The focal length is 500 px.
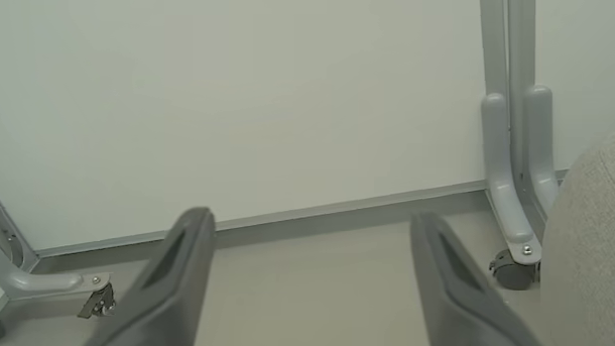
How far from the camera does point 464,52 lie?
0.756 meters

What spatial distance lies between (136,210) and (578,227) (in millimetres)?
776

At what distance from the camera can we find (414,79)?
78.3 cm

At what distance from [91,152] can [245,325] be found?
1.379ft

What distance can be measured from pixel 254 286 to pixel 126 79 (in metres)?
0.424

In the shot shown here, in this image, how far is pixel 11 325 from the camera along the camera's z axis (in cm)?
96.7

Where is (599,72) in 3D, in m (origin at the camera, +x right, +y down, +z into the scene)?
(0.435, -0.150, 0.748)

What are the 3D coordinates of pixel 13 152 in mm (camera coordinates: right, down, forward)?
(-549, -38, 906)

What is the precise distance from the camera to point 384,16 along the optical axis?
737 mm

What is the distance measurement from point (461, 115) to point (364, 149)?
0.165 m

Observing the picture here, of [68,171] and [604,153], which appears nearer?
[604,153]

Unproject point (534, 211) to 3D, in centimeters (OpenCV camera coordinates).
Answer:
(35.7, 6.1, 78.5)

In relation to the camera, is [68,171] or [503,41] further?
[68,171]

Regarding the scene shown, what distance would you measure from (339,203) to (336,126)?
0.155 meters

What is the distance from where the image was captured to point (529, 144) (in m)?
0.798

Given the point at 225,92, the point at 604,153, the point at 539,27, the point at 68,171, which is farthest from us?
the point at 68,171

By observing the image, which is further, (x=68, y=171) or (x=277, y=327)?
(x=68, y=171)

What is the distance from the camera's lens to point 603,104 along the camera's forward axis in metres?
0.771

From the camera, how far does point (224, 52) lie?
0.781m

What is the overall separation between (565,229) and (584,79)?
40.5cm

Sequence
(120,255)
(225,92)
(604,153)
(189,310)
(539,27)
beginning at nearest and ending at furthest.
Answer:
(189,310)
(604,153)
(539,27)
(225,92)
(120,255)

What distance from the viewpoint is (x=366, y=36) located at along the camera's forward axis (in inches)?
29.64

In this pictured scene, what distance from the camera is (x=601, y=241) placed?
38.4 centimetres
